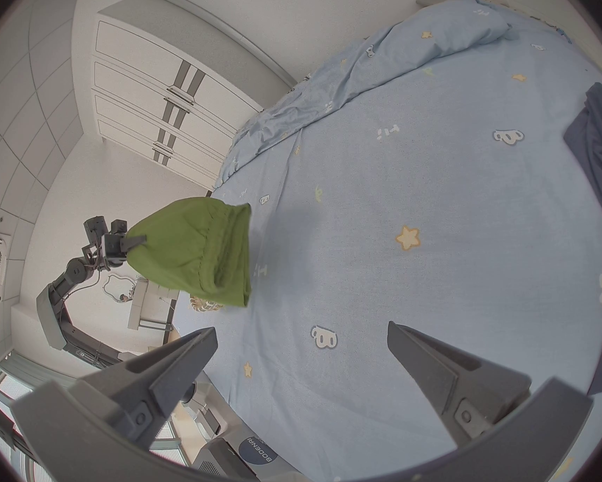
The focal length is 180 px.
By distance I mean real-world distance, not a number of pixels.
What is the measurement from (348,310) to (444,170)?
262 millimetres

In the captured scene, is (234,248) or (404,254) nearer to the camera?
(404,254)

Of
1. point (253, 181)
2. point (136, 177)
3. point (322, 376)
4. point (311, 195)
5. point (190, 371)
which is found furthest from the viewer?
point (136, 177)

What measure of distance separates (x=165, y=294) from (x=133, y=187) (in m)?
1.80

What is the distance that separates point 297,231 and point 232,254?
0.15 meters

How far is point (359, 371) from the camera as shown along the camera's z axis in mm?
211

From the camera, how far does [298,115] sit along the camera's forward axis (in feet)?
1.92

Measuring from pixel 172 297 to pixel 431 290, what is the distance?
11.680ft

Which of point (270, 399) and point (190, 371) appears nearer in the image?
point (190, 371)

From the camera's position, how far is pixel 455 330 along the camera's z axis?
0.513 ft

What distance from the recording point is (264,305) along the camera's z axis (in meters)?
0.39

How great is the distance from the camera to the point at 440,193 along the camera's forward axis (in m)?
0.22

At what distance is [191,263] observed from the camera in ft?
0.96

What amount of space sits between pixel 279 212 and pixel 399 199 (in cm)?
31.2

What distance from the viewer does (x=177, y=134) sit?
133.7 cm

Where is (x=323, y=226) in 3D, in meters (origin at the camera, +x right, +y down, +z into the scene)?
(0.044, -0.028, 0.358)

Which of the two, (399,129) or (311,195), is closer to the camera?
(399,129)

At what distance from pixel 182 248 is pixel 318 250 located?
10.00 inches

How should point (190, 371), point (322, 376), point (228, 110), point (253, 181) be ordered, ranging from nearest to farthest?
1. point (190, 371)
2. point (322, 376)
3. point (253, 181)
4. point (228, 110)

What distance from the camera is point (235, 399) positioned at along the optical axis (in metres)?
0.34

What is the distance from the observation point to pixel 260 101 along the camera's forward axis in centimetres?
104.3

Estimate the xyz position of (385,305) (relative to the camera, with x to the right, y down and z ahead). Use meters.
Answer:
(0.115, 0.088, 0.227)

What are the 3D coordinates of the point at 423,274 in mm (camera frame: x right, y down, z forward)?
(159, 43, 207)
